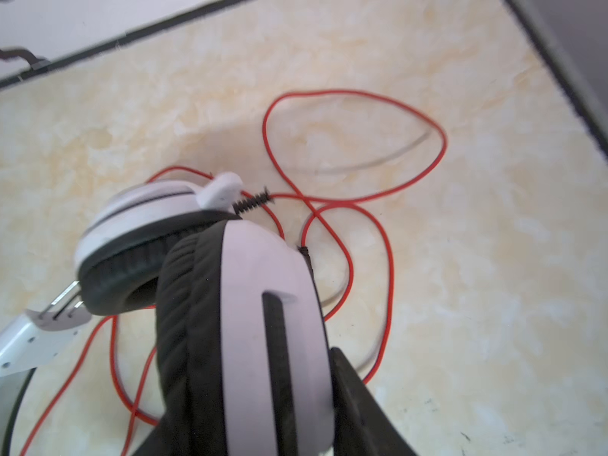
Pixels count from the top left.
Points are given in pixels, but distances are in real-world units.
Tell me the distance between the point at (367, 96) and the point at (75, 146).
Approximately 0.303 m
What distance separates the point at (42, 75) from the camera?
Approximately 0.258 m
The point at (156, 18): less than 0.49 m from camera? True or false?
True
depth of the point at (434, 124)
Approximately 0.244 m
